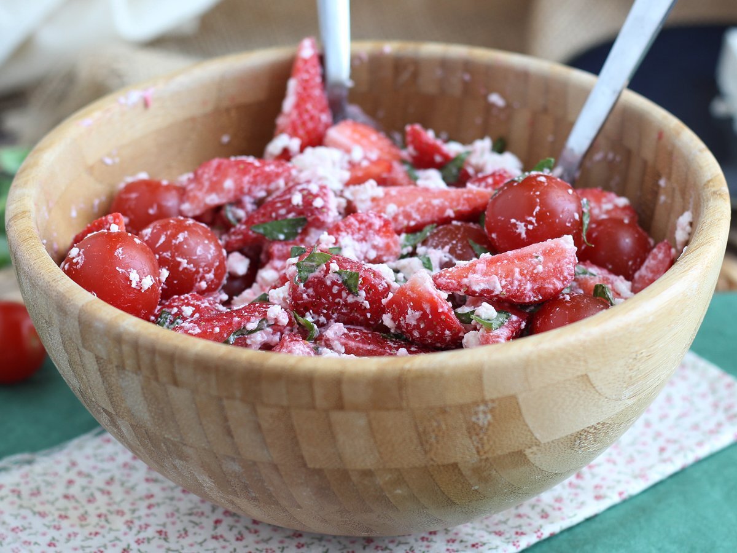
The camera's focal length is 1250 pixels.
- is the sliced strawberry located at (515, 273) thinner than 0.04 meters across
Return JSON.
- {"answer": true}
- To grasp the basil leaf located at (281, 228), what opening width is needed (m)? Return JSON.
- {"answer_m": 0.007}
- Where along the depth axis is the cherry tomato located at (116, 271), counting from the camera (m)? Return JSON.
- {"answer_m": 0.362}
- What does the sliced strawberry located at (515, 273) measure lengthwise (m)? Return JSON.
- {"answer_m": 0.041}
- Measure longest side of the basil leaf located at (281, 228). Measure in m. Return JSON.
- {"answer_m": 0.017}
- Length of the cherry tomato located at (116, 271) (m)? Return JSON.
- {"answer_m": 0.029}
